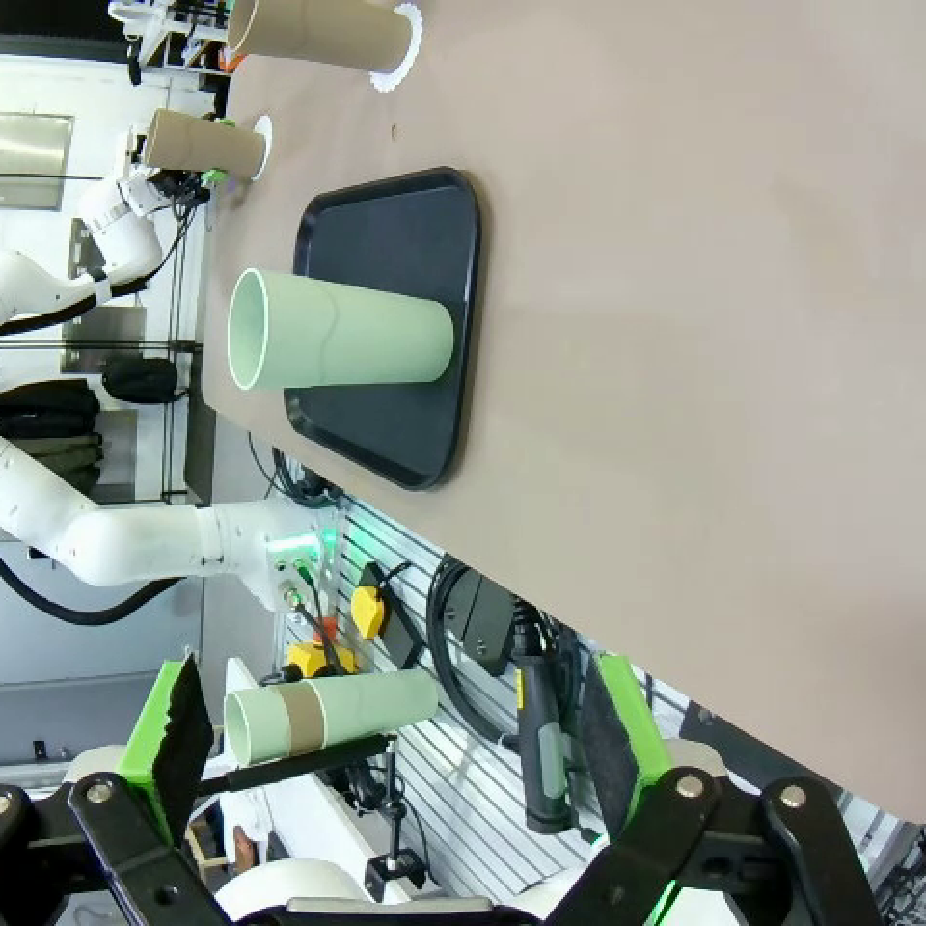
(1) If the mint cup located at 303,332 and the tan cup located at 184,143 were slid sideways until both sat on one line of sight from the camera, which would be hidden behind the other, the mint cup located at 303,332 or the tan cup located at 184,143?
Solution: The tan cup
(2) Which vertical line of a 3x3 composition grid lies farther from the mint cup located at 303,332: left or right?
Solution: Right
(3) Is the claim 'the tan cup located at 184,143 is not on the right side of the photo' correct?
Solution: Yes
